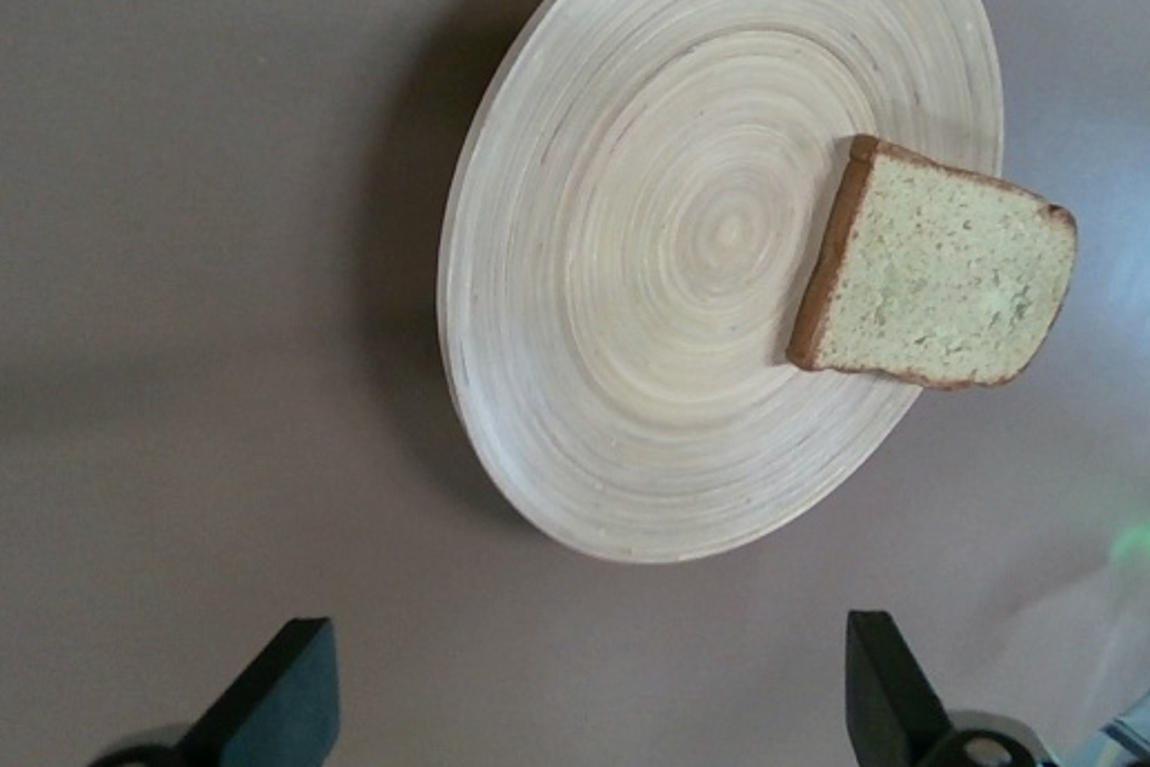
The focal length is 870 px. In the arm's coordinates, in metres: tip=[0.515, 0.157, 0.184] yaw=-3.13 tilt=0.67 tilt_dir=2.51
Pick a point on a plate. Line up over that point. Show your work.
Plate: at (643, 252)
Going straight down, the gripper lands at: (331, 282)
Offset right in the picture ≈ 0.126 m
Offset up in the picture ≈ -0.017 m (as if seen from straight overhead; perspective puts the point's pixel above the landing spot)
Picture right, in the arm's axes = (cos(yaw), sin(yaw)) = (cos(-3.13), sin(-3.13)) = (-1.000, -0.012)
Picture up, in the arm's axes = (-sin(yaw), cos(yaw)) = (0.012, -1.000)
Move = offset right × picture right + offset up × picture up = 0.126 × (-1.000, -0.012) + (-0.017) × (0.012, -1.000) = (-0.126, 0.015) m
Goal = tip + move = (0.515, 0.157) + (-0.126, 0.015) = (0.389, 0.172) m
Length of the move = √((-0.126)² + 0.015²) = 0.127 m
Lined up before moving (within 0.02 m)? 0.127 ≥ 0.02, so no
